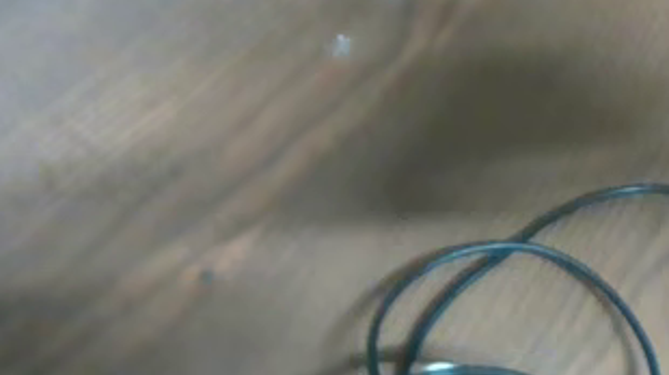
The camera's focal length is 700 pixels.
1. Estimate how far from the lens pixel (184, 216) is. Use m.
approximately 0.347 metres
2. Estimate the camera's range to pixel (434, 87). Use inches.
approximately 15.6 inches
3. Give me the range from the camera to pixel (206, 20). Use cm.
approximately 41.5 centimetres
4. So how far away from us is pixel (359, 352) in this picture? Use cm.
approximately 31.3 centimetres
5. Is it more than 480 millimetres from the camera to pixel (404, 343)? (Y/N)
N
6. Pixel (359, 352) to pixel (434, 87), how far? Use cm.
approximately 16.1 centimetres
